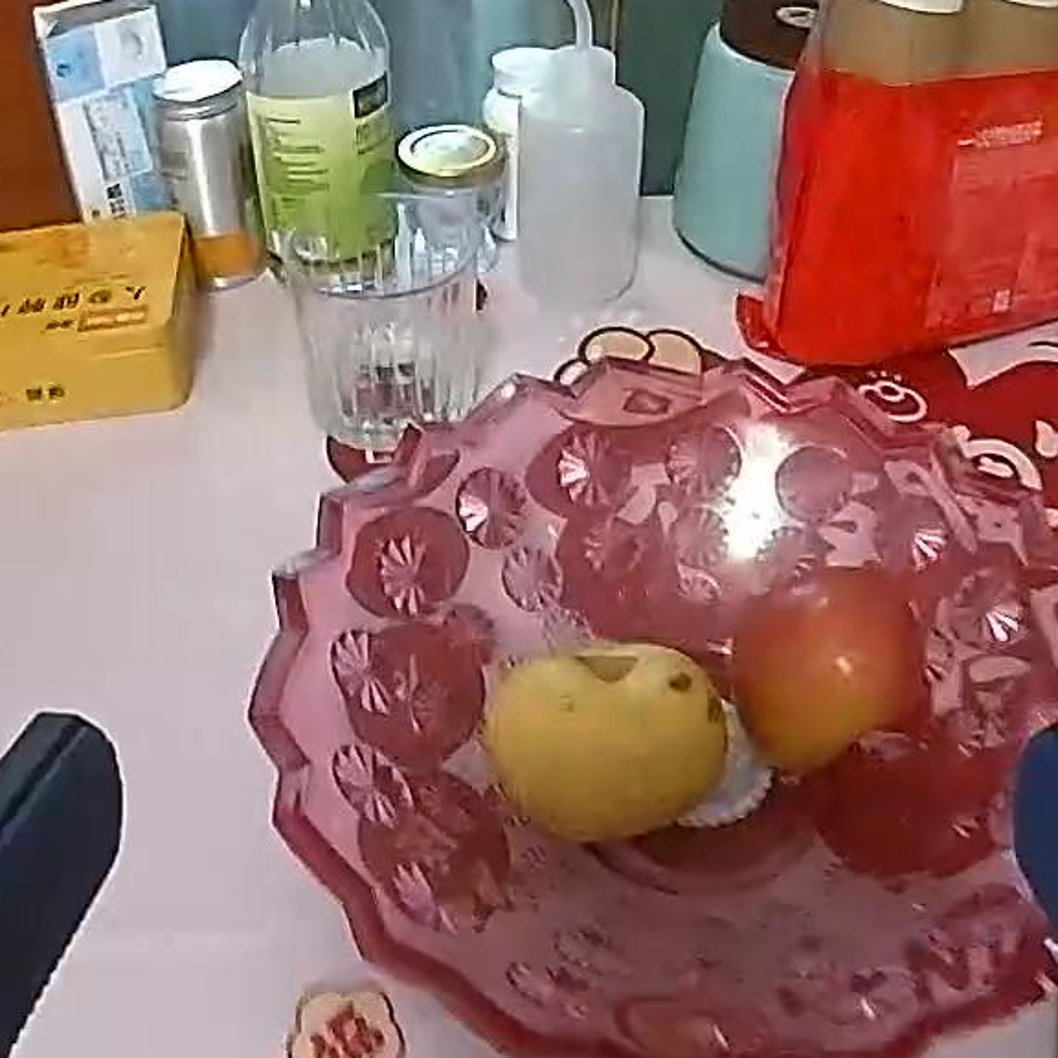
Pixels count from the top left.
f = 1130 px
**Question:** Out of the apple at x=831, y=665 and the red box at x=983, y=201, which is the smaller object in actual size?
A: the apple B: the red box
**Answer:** A

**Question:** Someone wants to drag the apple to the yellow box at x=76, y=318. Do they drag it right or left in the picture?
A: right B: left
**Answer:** B

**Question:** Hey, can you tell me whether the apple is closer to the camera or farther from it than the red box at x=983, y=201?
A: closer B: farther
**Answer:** A

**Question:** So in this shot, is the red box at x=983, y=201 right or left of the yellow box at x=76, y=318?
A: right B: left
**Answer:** A

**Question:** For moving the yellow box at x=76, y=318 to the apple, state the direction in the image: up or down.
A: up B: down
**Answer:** B

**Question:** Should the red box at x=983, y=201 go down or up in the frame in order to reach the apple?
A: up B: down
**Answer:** B

